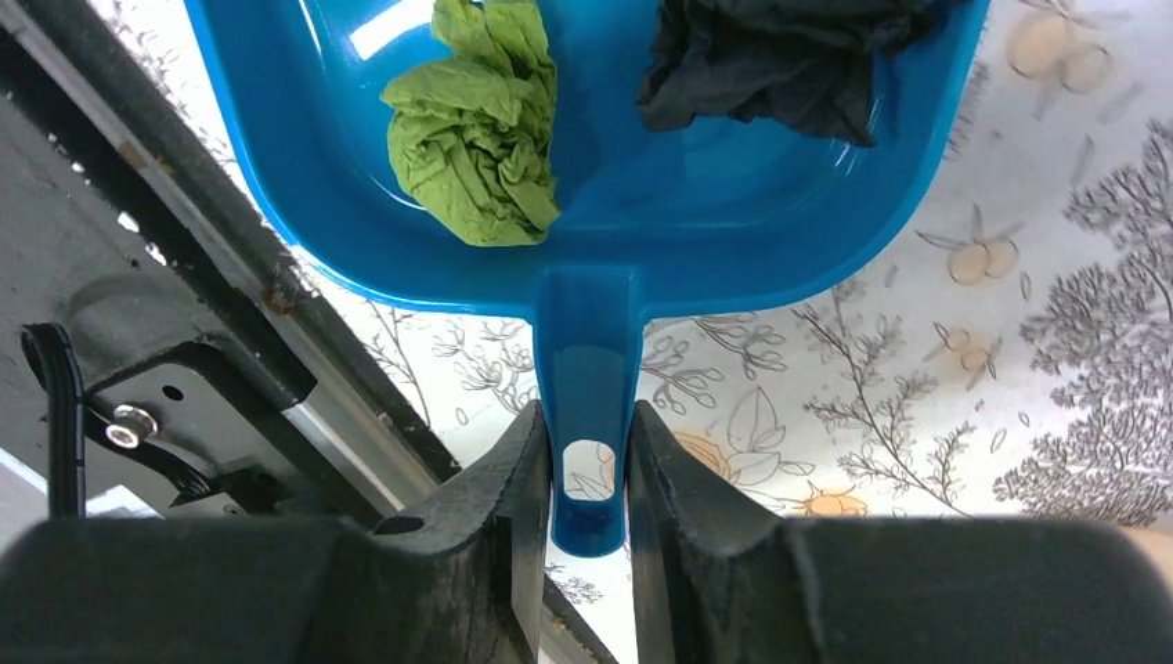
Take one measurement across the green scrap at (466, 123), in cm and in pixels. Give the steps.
Real size ≈ 2.8 cm
Opposite edges: (389, 125), (554, 122)
Size in the image = √((554 - 389)² + (125 - 122)²) = 165 px
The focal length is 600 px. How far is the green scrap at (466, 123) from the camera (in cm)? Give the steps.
Depth = focal length · real size / size in the image = 600 · 2.8 / 165 = 10.2 cm
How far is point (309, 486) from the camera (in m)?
0.200
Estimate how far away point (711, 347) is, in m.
0.164
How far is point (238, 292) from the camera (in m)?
0.178
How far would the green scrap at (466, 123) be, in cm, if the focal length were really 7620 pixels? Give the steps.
Depth = focal length · real size / size in the image = 7620 · 2.8 / 165 = 129.3 cm
